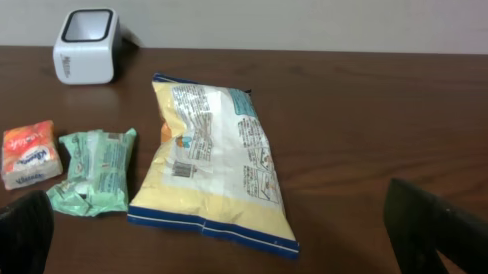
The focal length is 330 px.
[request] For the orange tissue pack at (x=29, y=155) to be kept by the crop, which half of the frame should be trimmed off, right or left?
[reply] right
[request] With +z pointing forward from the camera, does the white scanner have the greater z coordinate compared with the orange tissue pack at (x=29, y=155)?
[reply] yes
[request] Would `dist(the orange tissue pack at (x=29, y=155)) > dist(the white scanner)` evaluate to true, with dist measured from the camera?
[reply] no
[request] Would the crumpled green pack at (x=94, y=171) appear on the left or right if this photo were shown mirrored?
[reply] right
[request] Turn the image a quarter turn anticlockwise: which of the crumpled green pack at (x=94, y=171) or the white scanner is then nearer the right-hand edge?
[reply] the crumpled green pack
